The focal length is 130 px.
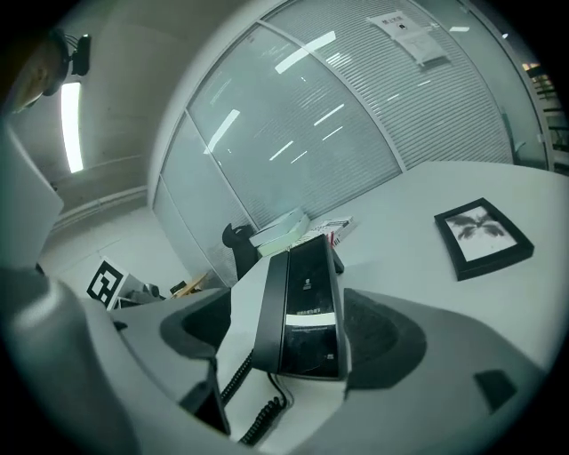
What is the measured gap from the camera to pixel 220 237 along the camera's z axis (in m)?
1.378

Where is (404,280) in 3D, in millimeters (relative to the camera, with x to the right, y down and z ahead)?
(172, 78, 147)

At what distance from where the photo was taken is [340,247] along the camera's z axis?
35.3 cm

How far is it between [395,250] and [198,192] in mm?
1610

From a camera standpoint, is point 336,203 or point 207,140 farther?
point 207,140

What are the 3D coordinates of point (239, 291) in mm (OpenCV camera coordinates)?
(-175, 250, 474)

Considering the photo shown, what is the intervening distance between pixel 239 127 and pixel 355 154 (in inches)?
32.87

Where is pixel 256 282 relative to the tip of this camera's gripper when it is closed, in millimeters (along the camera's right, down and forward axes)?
(-99, 155, 365)

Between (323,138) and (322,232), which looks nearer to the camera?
(322,232)

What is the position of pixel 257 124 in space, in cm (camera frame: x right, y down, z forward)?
(-19.3, -70.8, 79.9)

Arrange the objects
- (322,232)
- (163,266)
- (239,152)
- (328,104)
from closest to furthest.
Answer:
1. (322,232)
2. (328,104)
3. (239,152)
4. (163,266)

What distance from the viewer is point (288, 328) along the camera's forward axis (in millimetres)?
130

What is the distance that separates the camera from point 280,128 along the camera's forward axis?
0.757m

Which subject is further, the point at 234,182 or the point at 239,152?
the point at 234,182

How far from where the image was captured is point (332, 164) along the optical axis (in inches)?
28.67

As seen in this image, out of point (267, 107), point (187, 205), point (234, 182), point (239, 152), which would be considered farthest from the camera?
point (187, 205)

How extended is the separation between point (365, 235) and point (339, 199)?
0.516 m

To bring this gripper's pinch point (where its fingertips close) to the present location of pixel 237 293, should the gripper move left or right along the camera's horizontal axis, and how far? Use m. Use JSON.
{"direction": "left", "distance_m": 0.171}

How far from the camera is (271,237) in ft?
2.222

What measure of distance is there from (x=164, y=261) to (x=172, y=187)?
1.493m

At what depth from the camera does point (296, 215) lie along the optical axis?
0.796 m

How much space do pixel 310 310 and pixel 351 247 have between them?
0.235 m

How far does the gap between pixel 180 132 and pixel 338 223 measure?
1.855 metres

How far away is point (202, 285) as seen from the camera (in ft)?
7.020

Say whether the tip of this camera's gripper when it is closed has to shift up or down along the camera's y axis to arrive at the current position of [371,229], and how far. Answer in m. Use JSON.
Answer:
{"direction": "up", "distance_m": 0.043}

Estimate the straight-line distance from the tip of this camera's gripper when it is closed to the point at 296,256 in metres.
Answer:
0.123

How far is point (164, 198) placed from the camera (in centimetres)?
167.1
